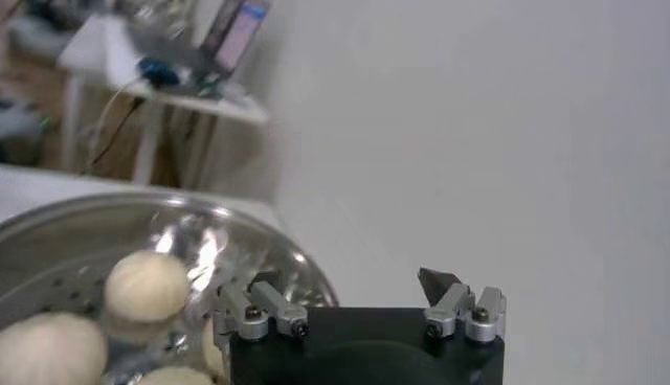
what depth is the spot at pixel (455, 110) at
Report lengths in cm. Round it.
51
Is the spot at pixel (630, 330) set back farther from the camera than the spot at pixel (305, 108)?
No
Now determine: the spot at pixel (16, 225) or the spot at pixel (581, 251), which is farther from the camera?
spot at pixel (581, 251)
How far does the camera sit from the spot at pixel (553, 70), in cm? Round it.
39
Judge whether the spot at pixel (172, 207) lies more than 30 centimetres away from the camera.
Yes
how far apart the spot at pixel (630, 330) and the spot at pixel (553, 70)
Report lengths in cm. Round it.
28
